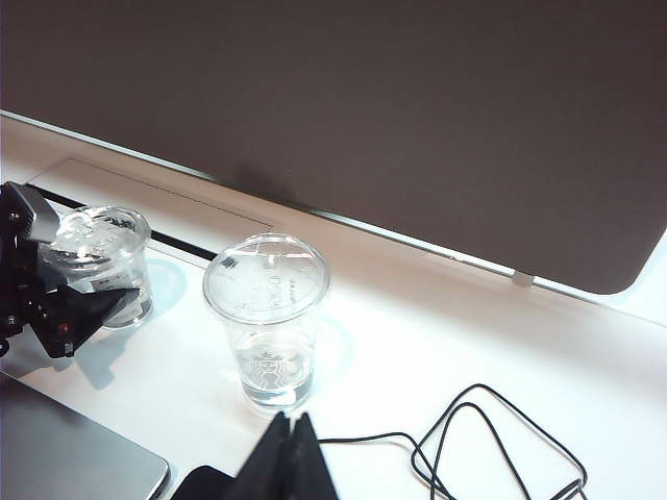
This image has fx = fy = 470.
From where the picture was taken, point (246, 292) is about 0.350 m away.
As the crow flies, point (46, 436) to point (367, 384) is 0.277 m.
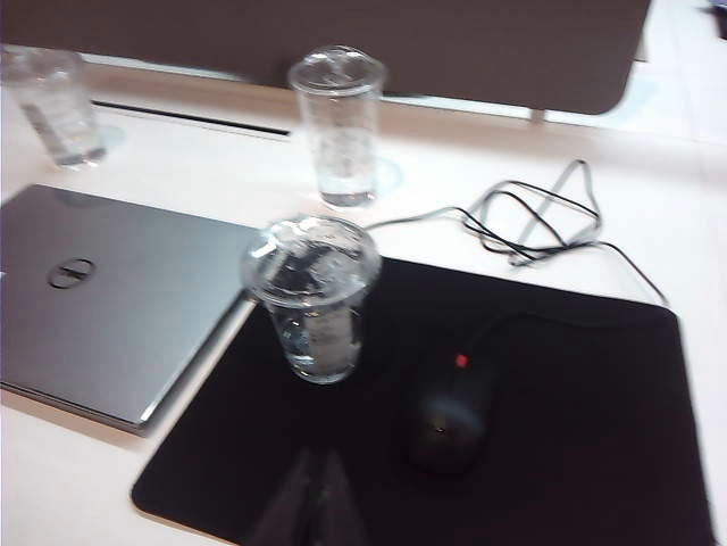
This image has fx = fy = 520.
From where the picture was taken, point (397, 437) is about 0.371 m away.
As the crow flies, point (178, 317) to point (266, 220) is 0.170 m.
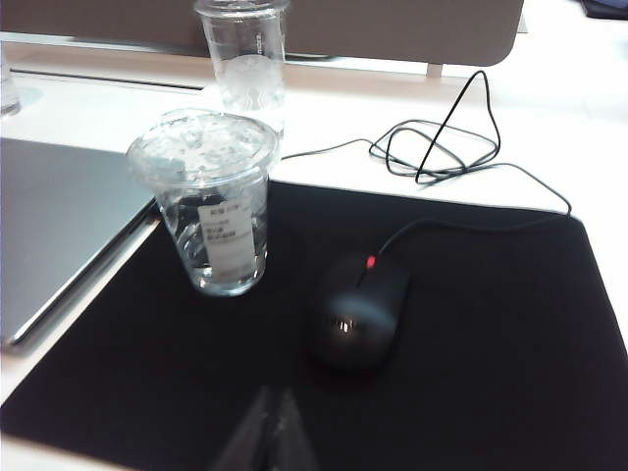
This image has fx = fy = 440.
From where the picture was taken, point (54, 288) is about 0.313 m away.
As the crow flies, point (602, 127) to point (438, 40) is 0.246 m.
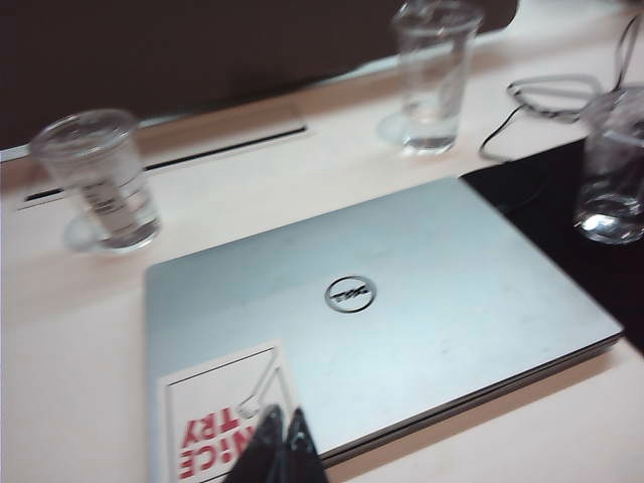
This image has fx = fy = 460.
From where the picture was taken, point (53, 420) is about 0.335 m away.
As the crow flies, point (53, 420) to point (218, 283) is 0.155 m.
